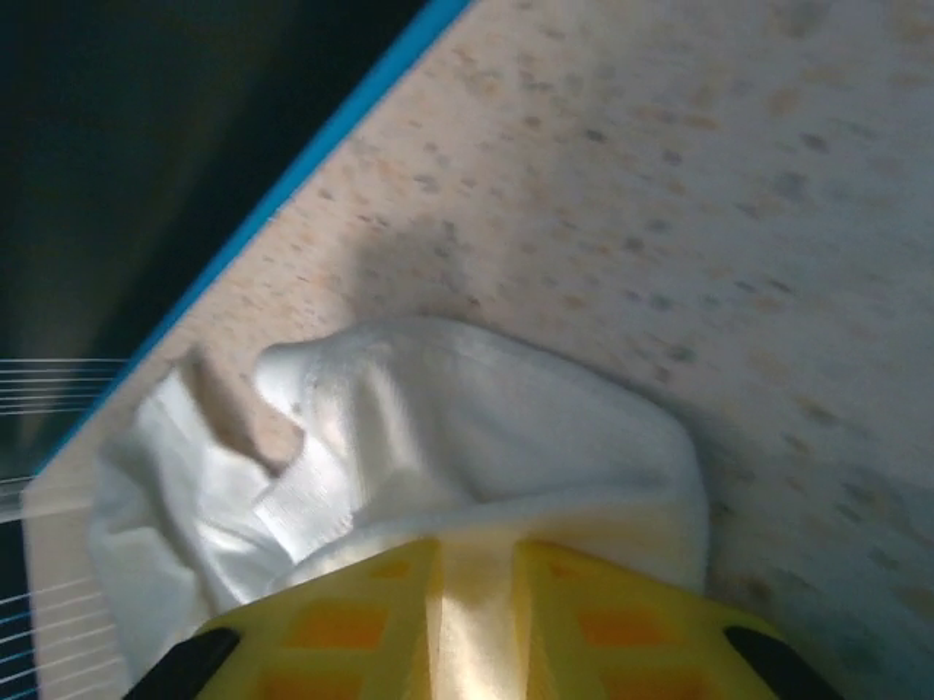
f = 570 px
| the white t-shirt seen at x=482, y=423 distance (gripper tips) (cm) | 2 |
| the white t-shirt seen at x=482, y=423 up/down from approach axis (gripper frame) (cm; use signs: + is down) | -2 |
